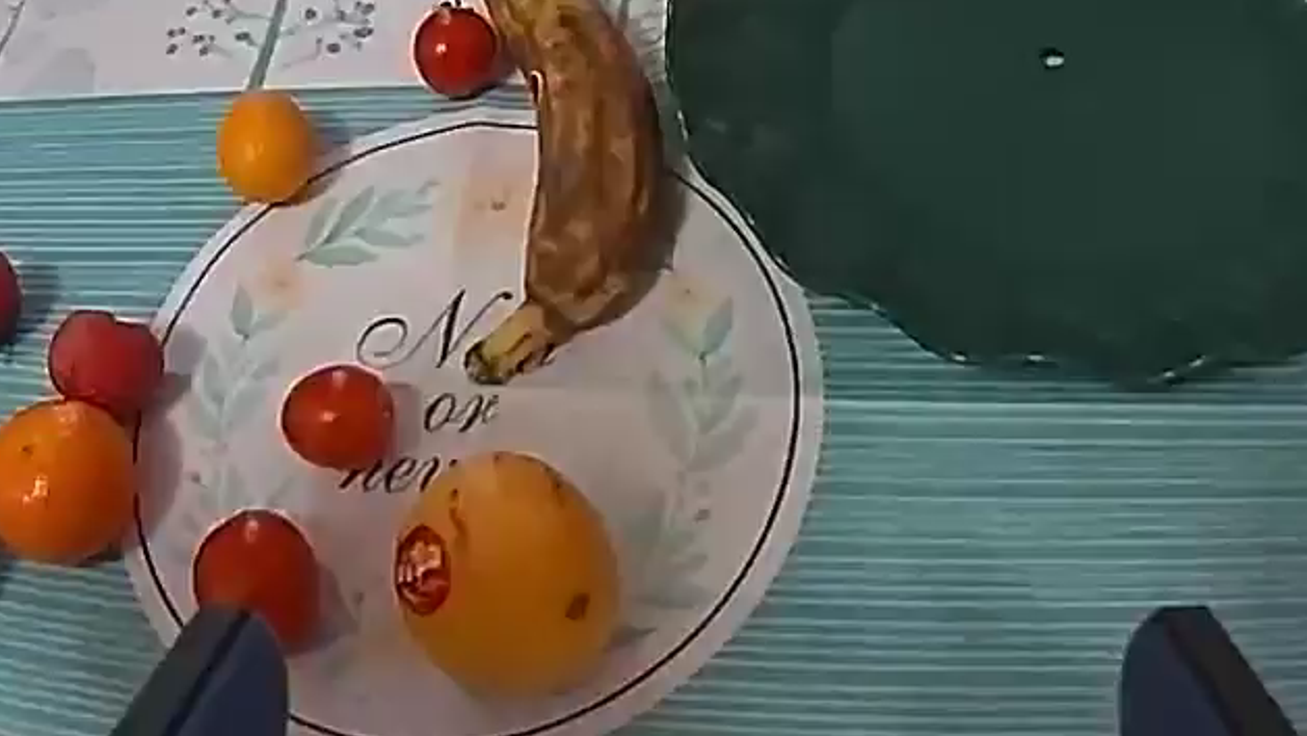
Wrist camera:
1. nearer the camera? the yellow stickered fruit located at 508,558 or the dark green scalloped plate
the yellow stickered fruit
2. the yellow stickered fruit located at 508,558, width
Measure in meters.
0.050 m
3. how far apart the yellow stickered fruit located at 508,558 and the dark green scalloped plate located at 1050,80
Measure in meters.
0.223 m
